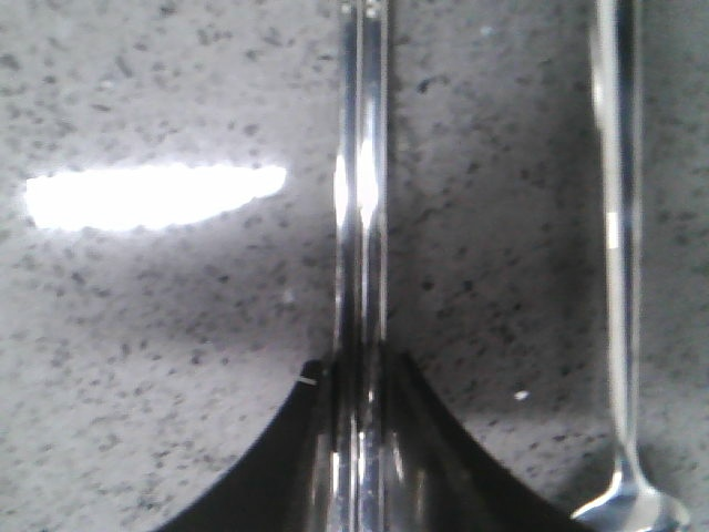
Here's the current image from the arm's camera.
I want to know how far point (362, 181) is from the camera. I need it in cm. Roughly is fine. Approx. 11 centimetres
Farther one, point (676, 367) or point (479, 495)? Point (676, 367)
Range to point (221, 490)? I need it in cm. Roughly is fine. Approx. 7 centimetres
point (401, 157) further from lens than point (184, 400) No
